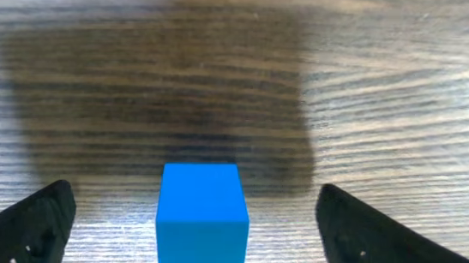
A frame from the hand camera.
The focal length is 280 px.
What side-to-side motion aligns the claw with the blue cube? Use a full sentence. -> I need to move sideways to line up with the blue cube, and the move is 2 mm right.
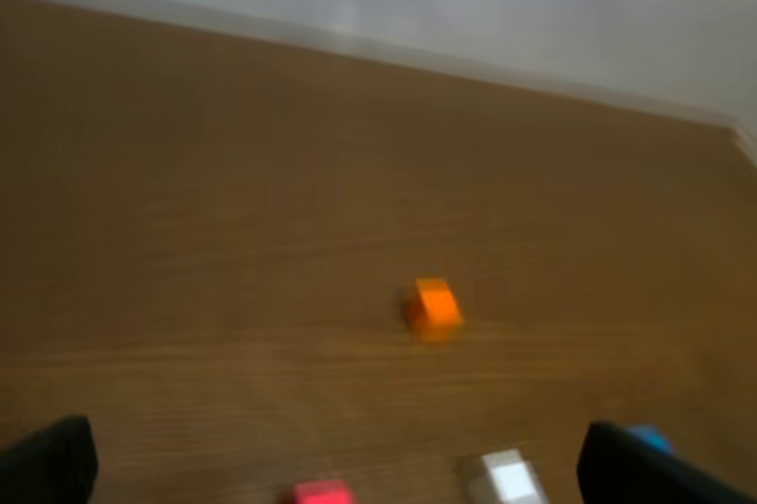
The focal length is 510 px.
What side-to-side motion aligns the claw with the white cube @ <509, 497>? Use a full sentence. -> I need to move sideways to line up with the white cube @ <509, 497>, and the move is 97 mm right.
